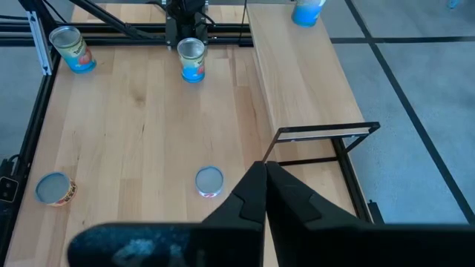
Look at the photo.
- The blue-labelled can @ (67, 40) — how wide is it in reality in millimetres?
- about 64 mm
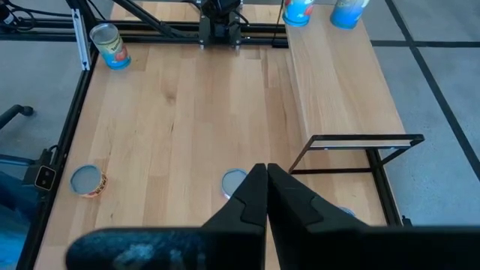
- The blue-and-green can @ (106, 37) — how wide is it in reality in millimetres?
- about 60 mm
